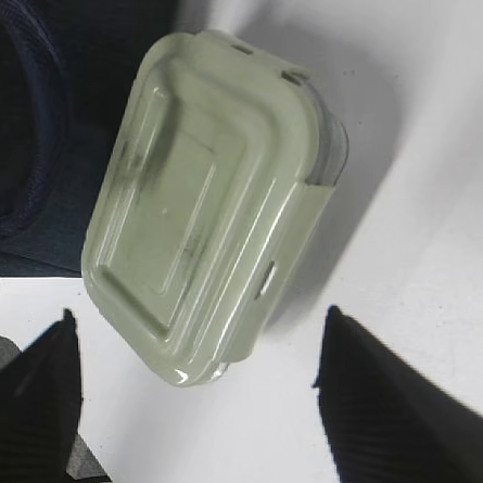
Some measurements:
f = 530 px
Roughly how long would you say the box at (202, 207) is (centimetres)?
14.4 centimetres
